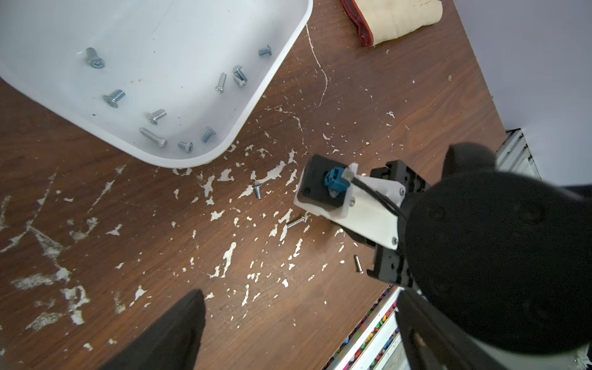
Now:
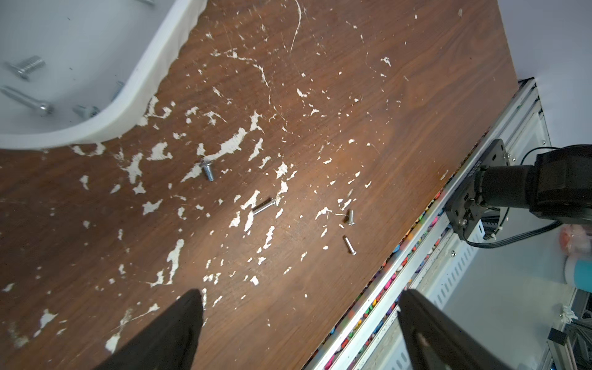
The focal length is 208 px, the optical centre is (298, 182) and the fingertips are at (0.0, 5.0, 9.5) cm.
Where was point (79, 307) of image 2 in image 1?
[160, 287]
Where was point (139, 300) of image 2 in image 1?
[201, 287]
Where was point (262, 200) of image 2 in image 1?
[294, 216]
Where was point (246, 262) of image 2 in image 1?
[280, 266]
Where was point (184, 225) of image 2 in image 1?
[237, 231]
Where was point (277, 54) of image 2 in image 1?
[310, 109]
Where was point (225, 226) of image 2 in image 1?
[266, 235]
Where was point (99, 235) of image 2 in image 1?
[180, 233]
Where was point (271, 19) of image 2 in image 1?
[306, 85]
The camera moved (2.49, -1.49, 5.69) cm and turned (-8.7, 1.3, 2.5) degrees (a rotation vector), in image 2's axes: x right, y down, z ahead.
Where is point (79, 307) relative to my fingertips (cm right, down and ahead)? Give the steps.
In image 1: (160, 287)
Lens distortion: small
Corrected for the turn = (160, 287) rotated by (8.7, -1.3, -2.5) degrees = (166, 257)
Disparity in x = 166 - 79 = 87 px
Pixels from centre = 166 - 298 = -132 px
Depth = (focal length * move right - pixels from centre * move ahead) / disparity = (208 * 2.49 - (-132) * 5.69) / 87 = (517.92 - (-751.08)) / 87 = 1269 / 87 = 14.6 cm
Right of the camera ~ -15.5 cm
Down from the camera ~ 8.2 cm
From the fingertips = (right, down, depth) - fingertips = (-15.5, 8.2, 14.6) - (0.0, 5.0, 9.5) = (-15.5, 3.2, 5.1) cm
Between the fingers? no
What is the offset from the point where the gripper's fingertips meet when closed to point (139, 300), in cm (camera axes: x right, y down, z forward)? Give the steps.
In image 1: (201, 287)
Lens distortion: small
Corrected for the turn = (201, 287) rotated by (8.7, -1.3, -2.5) degrees = (205, 255)
Disparity in x = 205 - 139 = 66 px
Pixels from centre = 205 - 298 = -93 px
Depth = (focal length * move right - pixels from centre * move ahead) / disparity = (208 * 2.49 - (-93) * 5.69) / 66 = (517.92 - (-529.17)) / 66 = 1047.09 / 66 = 15.9 cm
Right of the camera ~ -12.2 cm
Down from the camera ~ 8.5 cm
From the fingertips = (right, down, depth) - fingertips = (-12.2, 8.5, 15.9) - (0.0, 5.0, 9.5) = (-12.2, 3.5, 6.4) cm
Between the fingers? no
